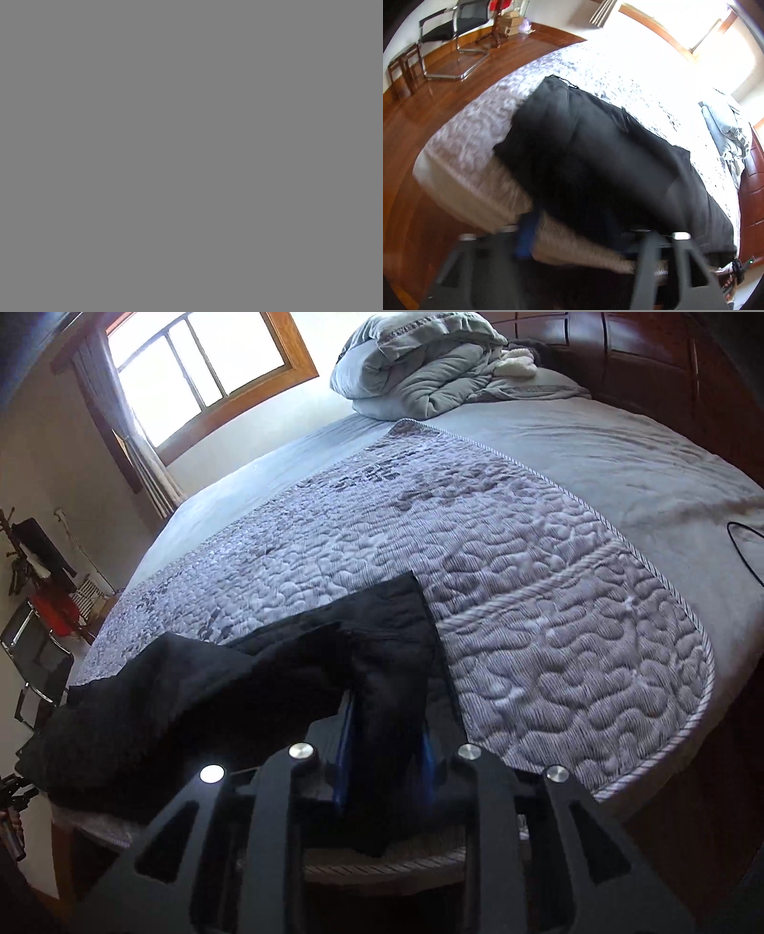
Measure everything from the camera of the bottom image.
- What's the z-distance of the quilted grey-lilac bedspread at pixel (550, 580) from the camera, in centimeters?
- Roughly 22.0 cm.
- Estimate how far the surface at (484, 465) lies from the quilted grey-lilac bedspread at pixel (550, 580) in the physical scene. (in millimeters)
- Roughly 254 mm.
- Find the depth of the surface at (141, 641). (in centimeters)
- Roughly 43.5 cm.
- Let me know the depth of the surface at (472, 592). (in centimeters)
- Roughly 24.0 cm.
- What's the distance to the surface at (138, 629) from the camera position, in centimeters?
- Roughly 48.5 cm.
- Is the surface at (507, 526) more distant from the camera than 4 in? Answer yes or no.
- Yes.
